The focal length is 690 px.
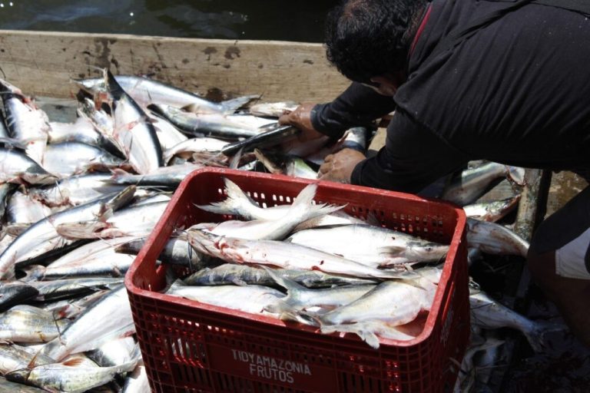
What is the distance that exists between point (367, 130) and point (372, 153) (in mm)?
182

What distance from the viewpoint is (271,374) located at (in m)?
2.75

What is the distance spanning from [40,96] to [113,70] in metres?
0.72

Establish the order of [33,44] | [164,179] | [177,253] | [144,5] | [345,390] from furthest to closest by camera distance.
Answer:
[144,5] > [33,44] > [164,179] > [177,253] > [345,390]

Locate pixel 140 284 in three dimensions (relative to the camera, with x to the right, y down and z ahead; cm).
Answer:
(-65, 37, 293)

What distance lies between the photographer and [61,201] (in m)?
4.65

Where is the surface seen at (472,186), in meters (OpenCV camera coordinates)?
(1.09, -0.06, 4.27)

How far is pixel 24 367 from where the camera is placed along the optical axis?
3479mm

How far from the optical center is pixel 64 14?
30.8 feet

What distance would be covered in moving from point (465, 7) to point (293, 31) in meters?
5.85

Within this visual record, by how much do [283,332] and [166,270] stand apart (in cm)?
89

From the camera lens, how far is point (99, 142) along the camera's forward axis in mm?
5125

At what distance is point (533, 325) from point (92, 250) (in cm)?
249

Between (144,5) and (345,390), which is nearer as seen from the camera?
(345,390)

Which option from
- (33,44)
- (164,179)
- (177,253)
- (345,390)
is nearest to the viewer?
(345,390)

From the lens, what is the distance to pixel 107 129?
5.15 m

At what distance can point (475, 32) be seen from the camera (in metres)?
2.82

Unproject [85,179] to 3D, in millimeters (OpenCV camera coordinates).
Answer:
(-1424, -118, 4723)

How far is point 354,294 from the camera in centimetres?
283

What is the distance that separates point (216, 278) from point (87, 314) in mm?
950

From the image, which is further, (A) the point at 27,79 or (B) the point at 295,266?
(A) the point at 27,79

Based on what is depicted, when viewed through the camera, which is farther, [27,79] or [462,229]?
[27,79]

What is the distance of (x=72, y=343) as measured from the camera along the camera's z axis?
3.56 metres
